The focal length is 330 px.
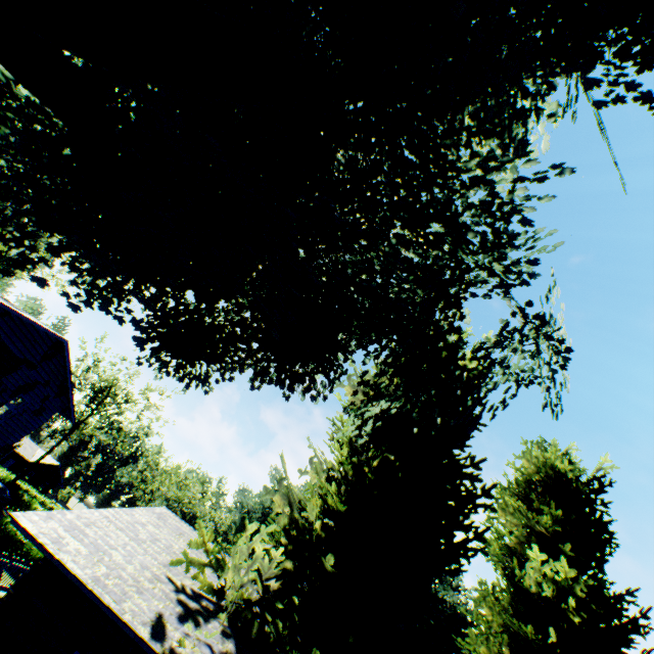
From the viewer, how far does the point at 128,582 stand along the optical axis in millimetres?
7180

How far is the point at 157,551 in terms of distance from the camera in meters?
9.31

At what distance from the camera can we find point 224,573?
7562 mm

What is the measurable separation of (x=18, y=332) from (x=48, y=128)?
1257cm

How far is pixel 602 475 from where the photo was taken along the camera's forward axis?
878 inches

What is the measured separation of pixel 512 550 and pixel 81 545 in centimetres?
2365

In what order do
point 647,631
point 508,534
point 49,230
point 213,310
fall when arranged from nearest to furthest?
point 49,230 < point 213,310 < point 647,631 < point 508,534

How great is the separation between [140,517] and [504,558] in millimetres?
22209

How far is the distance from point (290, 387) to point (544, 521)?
19931 millimetres

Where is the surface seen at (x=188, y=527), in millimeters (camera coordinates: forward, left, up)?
(12461, 5276, -7652)

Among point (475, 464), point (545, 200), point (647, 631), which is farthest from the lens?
point (647, 631)

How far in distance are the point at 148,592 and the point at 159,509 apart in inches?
228

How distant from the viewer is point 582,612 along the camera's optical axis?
1602 cm

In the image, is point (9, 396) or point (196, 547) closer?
point (196, 547)

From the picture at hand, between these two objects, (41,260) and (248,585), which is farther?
(248,585)

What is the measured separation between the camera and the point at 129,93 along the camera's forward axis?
14.5 metres

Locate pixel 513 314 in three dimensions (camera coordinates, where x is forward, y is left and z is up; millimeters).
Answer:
(11055, -6305, 432)

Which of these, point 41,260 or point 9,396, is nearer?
point 41,260

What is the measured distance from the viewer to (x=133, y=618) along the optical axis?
6258 millimetres

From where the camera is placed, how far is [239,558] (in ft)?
27.2

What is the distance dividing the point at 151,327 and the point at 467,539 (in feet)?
38.0

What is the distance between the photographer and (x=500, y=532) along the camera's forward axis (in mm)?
22078

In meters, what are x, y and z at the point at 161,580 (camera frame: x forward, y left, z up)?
(8.03, 4.05, -6.24)
